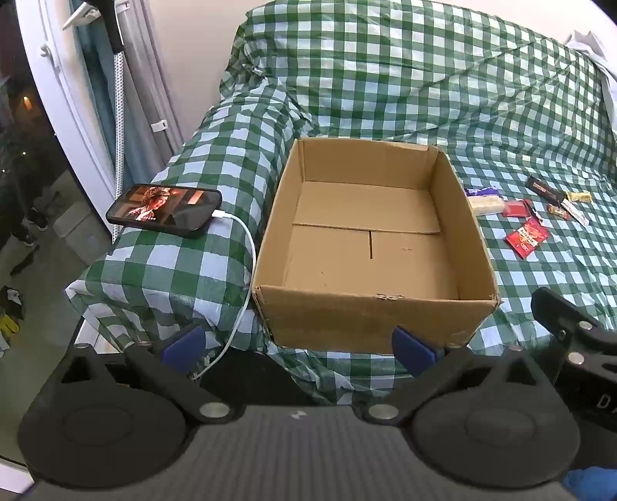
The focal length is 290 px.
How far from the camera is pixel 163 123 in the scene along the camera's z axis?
702mm

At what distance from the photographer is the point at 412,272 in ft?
1.363

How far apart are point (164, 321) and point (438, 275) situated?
0.385m

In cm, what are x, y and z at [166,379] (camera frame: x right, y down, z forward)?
(-3.9, 3.6, 7.1)

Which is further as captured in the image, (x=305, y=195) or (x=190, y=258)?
(x=305, y=195)

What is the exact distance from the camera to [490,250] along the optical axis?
1.500ft

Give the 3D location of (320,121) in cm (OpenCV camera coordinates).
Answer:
(5.4, -36.9, 71.7)

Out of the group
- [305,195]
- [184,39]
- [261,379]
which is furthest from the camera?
[184,39]

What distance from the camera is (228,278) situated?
0.309m

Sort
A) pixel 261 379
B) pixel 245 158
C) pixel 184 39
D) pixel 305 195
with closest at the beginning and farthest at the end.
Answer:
pixel 261 379
pixel 245 158
pixel 305 195
pixel 184 39

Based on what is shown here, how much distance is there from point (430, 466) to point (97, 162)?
1158mm

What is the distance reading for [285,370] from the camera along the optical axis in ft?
1.196

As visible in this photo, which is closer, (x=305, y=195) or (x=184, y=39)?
(x=305, y=195)

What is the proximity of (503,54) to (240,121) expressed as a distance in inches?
29.84

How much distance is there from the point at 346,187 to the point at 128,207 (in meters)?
0.400

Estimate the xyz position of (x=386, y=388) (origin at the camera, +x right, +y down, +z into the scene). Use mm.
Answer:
(119, 180, 352)

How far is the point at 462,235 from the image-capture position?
36.7 cm

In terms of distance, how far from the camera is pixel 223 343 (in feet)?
1.067

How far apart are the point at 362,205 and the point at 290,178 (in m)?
0.146

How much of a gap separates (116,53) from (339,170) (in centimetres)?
63.5

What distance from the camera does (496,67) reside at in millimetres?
525

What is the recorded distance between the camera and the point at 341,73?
0.625 m
